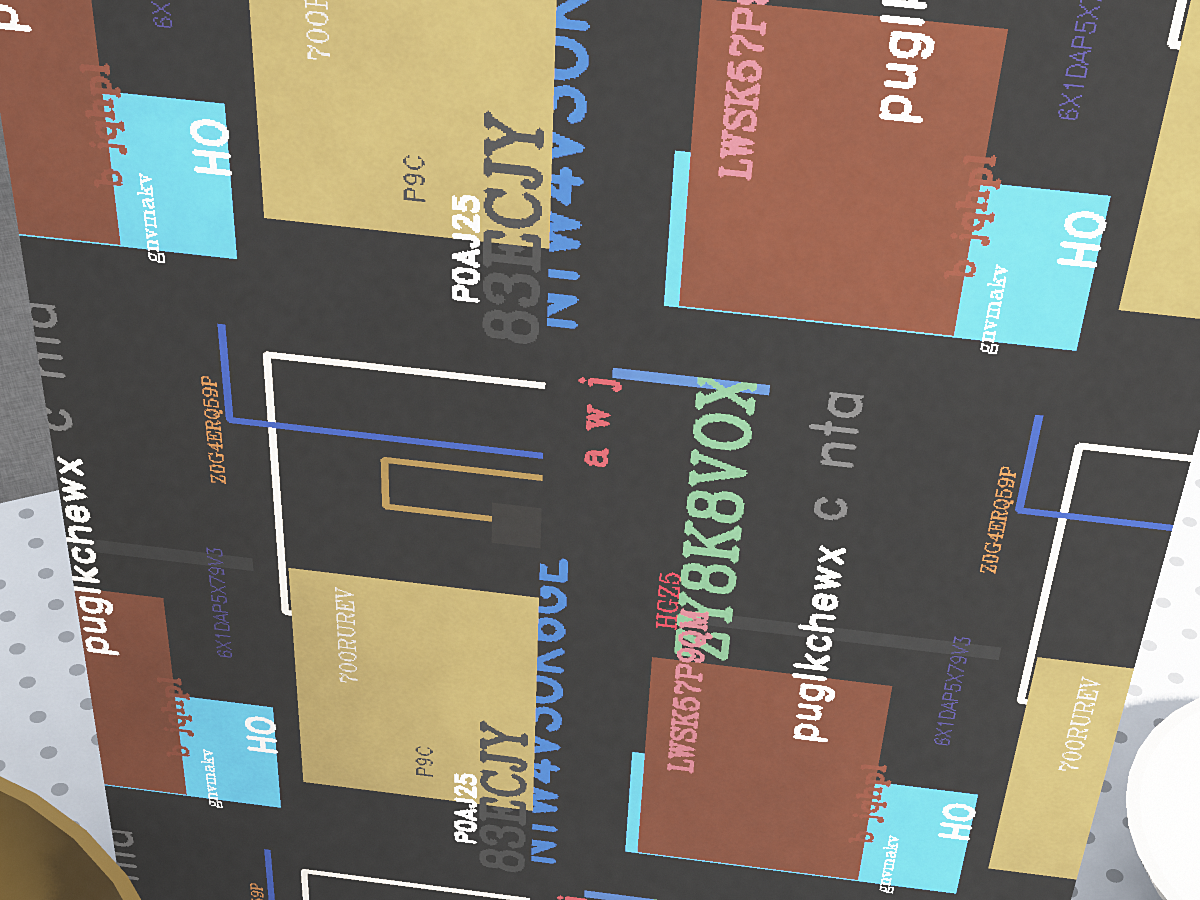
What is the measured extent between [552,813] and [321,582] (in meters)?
0.069

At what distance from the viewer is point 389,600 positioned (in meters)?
0.405

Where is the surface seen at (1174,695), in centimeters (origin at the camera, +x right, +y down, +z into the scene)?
(14.0, 6.0, 55.5)

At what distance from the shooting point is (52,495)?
0.594 meters

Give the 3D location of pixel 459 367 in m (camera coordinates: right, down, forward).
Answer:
(-0.023, -0.013, 0.369)

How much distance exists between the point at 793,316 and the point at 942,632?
2.82 inches

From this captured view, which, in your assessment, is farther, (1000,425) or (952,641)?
(952,641)

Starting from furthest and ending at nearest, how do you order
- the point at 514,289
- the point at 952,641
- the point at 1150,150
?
the point at 952,641 > the point at 514,289 > the point at 1150,150

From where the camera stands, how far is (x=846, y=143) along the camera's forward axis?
33.2cm

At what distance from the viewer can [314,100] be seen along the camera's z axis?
340 mm

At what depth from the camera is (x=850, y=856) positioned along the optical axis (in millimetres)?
434

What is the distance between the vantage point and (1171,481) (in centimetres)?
36.5

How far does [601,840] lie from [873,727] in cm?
6.3

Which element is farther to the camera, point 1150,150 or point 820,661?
point 820,661

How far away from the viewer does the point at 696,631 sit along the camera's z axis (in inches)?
15.77

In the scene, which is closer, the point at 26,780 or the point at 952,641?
the point at 952,641

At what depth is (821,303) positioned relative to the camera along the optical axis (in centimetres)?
35.1

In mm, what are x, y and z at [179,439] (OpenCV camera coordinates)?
(-72, -2, 387)

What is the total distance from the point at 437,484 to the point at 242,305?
0.046m

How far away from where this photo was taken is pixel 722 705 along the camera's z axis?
0.412m

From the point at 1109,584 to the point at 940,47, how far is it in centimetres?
10.7

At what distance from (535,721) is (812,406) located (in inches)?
3.65

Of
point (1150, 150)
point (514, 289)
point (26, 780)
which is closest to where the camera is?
point (1150, 150)
